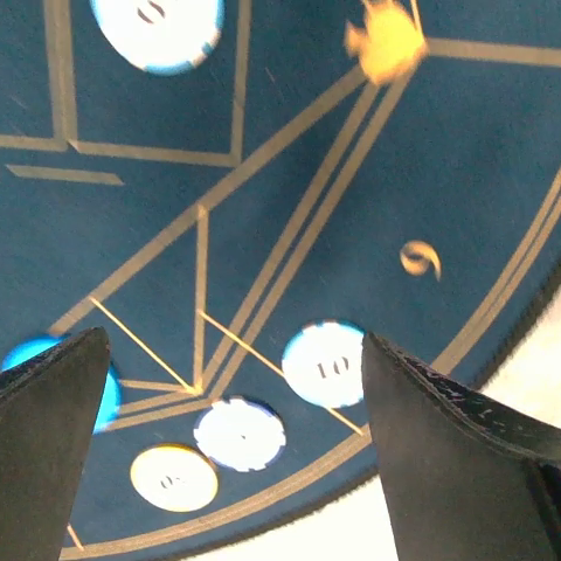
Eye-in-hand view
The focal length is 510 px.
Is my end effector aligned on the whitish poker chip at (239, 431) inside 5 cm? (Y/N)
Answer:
N
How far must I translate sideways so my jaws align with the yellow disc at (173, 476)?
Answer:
left 3.3 cm
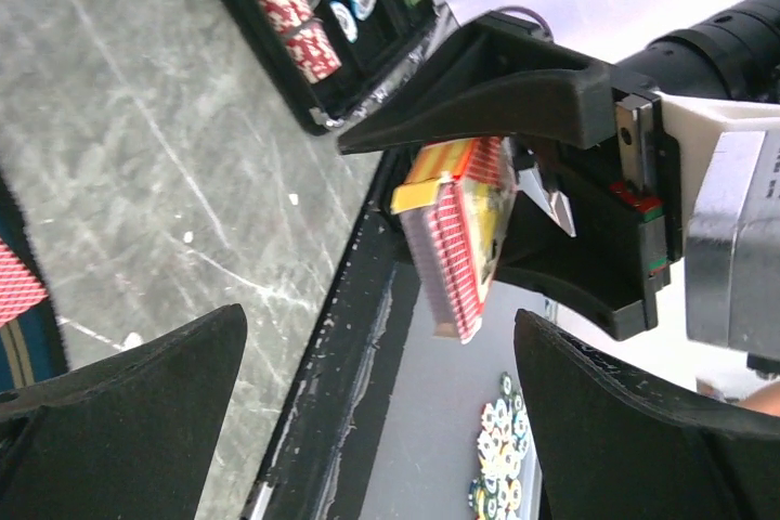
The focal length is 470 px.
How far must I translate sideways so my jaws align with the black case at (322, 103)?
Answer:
left 6.3 cm
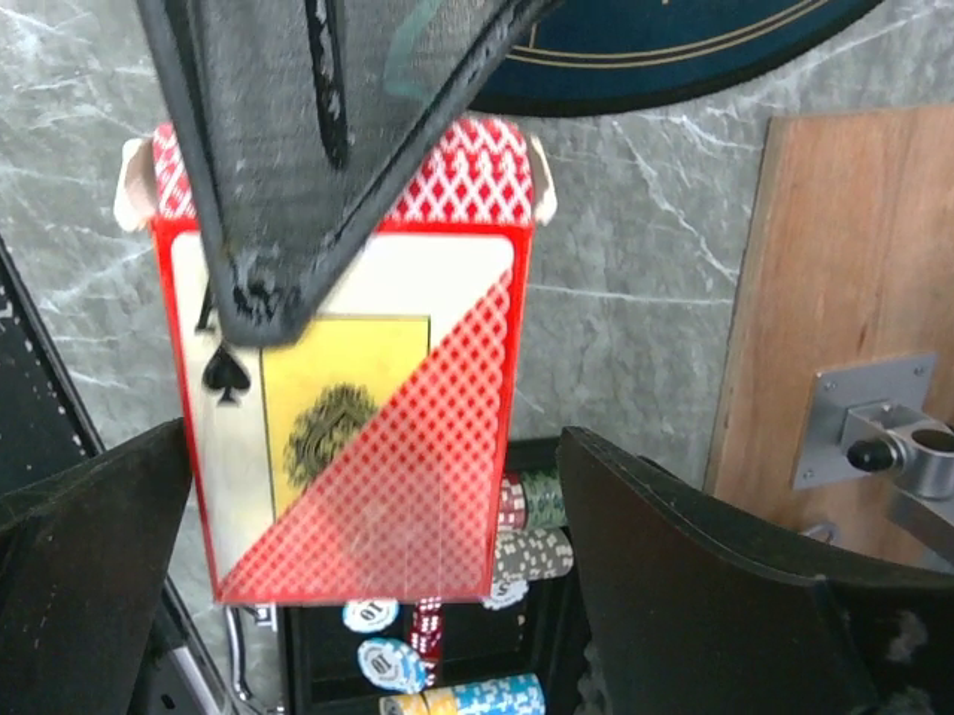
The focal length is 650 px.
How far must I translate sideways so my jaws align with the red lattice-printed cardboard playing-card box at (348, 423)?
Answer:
left 0.4 cm
